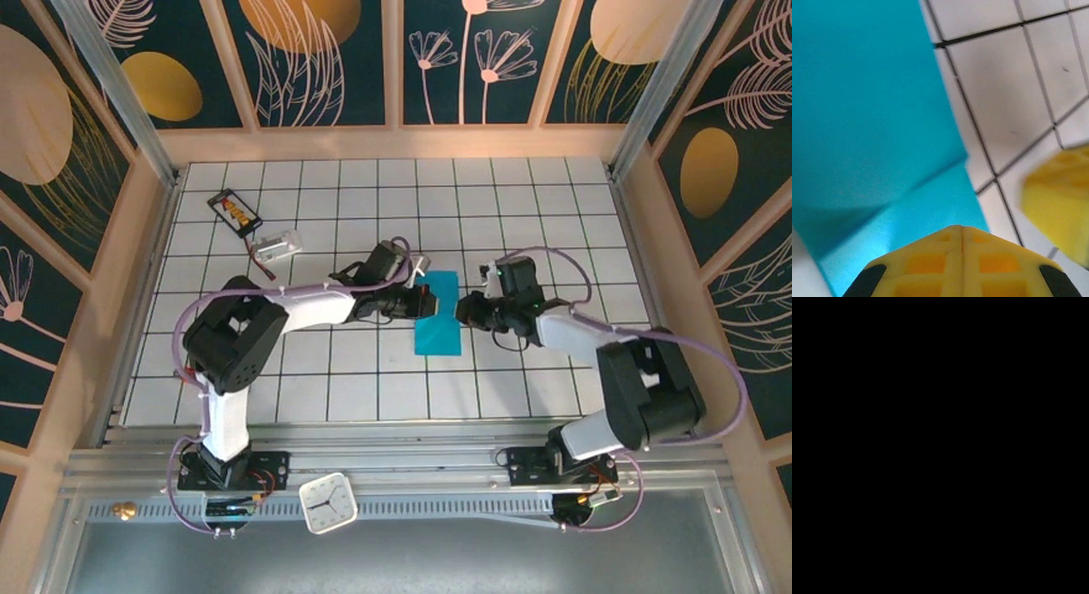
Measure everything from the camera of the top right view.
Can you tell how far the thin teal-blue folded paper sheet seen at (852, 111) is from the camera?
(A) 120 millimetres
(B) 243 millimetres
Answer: (A)
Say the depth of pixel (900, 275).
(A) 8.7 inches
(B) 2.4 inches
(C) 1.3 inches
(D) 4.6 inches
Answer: (B)
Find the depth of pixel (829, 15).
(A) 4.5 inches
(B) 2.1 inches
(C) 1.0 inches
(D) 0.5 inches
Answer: (A)
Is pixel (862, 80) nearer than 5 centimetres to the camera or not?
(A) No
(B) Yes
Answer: (A)
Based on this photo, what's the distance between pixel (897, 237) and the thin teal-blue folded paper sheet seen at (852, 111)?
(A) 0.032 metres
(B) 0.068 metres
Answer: (B)
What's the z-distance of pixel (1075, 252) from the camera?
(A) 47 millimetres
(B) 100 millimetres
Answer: (B)
